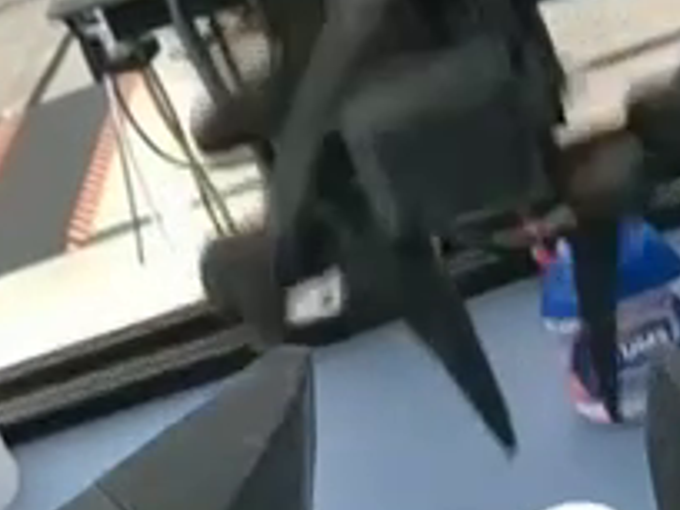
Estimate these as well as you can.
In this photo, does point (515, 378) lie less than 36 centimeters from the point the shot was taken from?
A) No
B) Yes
A
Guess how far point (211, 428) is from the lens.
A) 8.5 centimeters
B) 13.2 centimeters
A
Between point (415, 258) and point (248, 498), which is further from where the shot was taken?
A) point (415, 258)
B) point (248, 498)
A
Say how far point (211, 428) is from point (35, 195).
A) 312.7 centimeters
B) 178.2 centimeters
A
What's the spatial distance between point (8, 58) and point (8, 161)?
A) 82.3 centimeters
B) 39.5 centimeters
A
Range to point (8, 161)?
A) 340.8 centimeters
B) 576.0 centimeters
A
